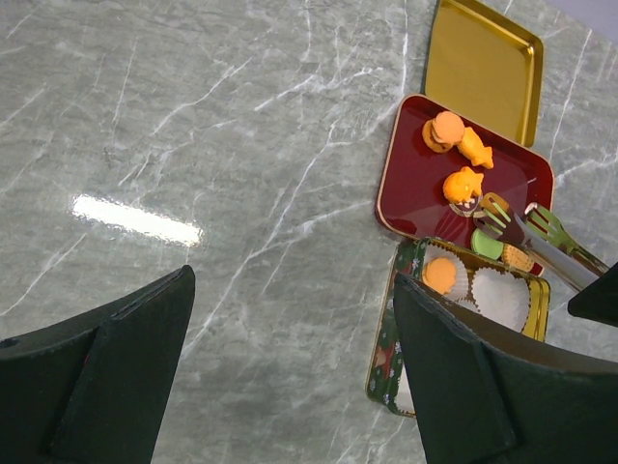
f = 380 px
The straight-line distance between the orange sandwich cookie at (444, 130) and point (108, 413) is 0.43 m.
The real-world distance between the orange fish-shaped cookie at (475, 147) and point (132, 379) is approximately 0.45 m.
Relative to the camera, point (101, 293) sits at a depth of 0.32 m.
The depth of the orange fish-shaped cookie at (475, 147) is 0.45 m.
